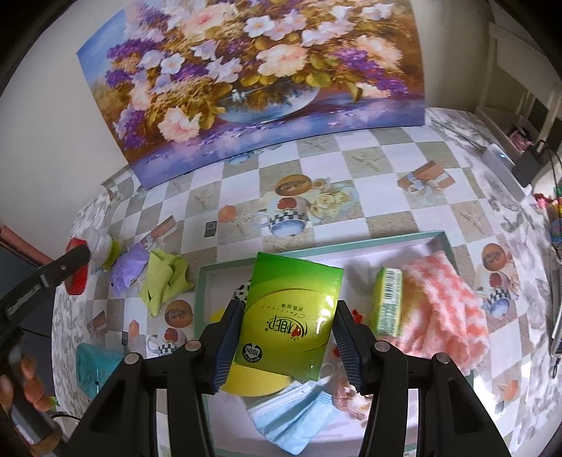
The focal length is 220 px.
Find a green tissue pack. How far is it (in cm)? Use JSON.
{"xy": [293, 295], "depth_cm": 10.5}
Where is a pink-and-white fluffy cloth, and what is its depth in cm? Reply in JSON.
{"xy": [445, 319], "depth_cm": 13.7}
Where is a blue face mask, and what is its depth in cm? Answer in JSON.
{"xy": [291, 418], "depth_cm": 16.6}
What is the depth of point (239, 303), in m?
0.108
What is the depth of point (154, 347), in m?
0.250
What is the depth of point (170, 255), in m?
0.282
